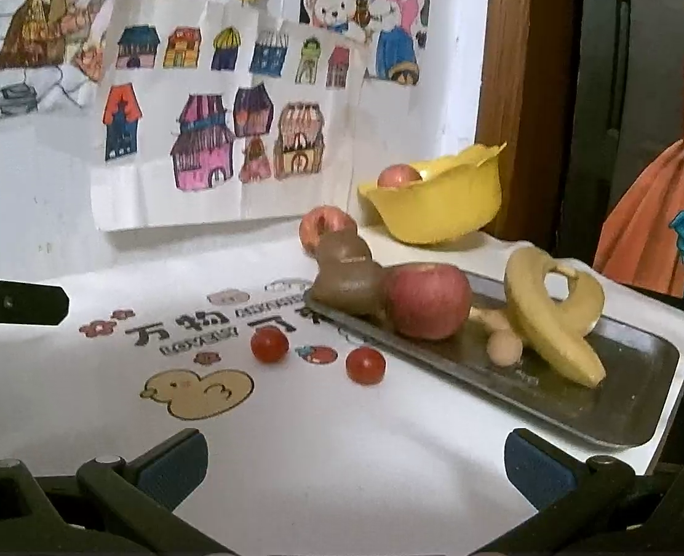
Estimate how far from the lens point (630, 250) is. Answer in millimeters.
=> About 846 mm
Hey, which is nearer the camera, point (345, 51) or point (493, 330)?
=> Point (493, 330)
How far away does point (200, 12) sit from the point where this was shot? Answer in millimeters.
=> About 424 mm
